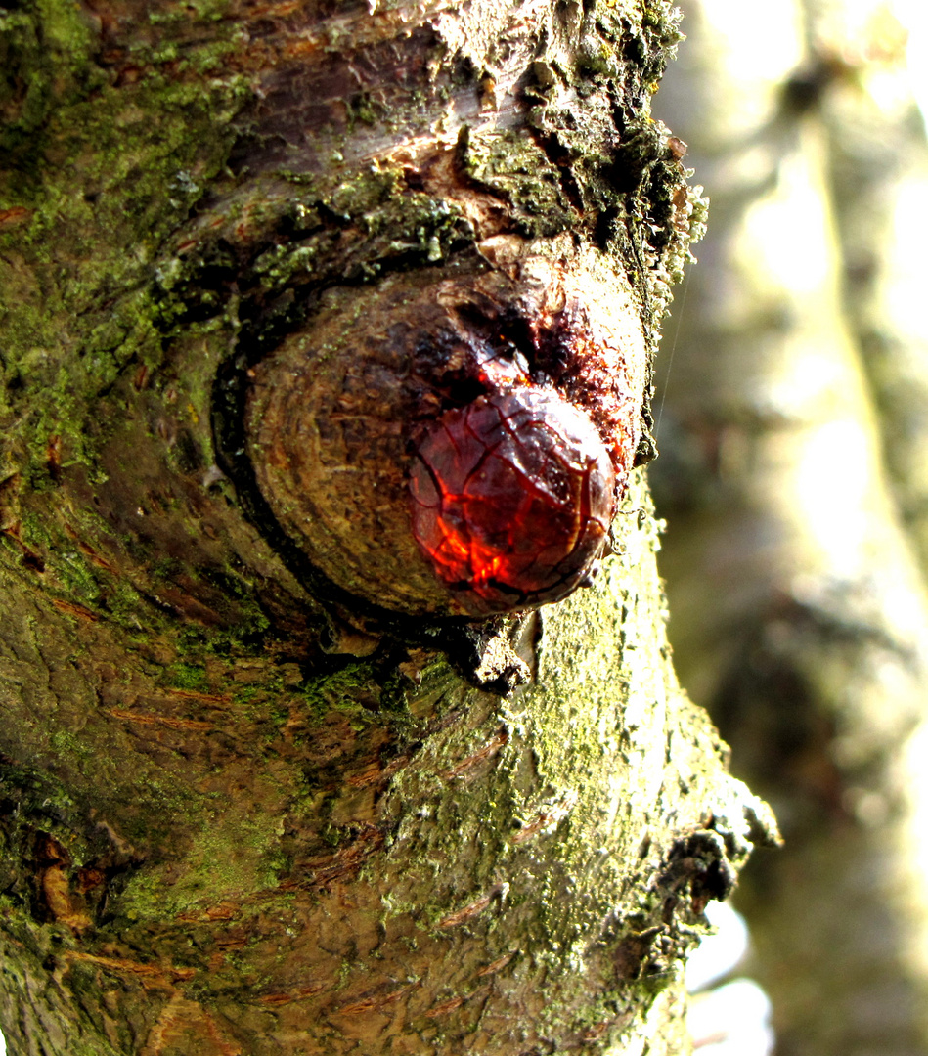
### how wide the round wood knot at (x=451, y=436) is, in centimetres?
It measures about 5.0 cm.

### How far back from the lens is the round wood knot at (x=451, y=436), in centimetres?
Roughly 17.4 cm.

